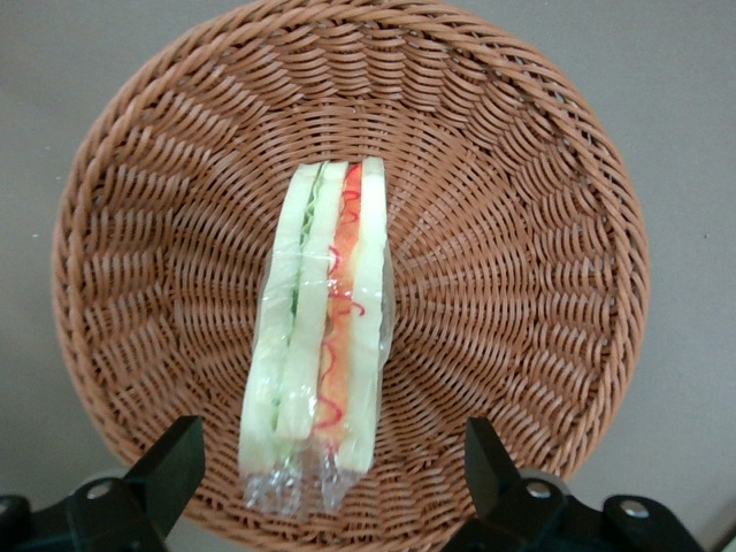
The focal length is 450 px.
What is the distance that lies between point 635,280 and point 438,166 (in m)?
0.12

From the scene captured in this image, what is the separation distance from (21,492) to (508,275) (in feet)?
1.16

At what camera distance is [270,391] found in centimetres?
16.7

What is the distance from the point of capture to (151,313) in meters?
0.26

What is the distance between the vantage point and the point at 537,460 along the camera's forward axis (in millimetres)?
243

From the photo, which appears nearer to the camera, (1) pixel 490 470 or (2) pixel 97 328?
(1) pixel 490 470

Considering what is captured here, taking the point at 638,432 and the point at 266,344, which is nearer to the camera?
the point at 266,344

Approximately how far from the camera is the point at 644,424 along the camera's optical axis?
0.29 m

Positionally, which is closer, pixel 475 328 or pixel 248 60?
pixel 248 60

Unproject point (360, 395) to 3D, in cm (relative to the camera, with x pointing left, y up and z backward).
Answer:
(0.4, -4.3, -16.9)

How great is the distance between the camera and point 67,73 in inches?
9.95

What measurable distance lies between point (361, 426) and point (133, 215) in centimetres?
16.9

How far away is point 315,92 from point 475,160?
0.10 m

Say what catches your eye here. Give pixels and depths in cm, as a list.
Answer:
- basket (552, 150): 22.1 cm

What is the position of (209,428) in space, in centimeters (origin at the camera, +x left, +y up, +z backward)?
(9.8, -8.9, -27.0)

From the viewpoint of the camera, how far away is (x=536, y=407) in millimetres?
256

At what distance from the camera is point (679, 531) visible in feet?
0.29

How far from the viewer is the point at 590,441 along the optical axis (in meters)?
0.23
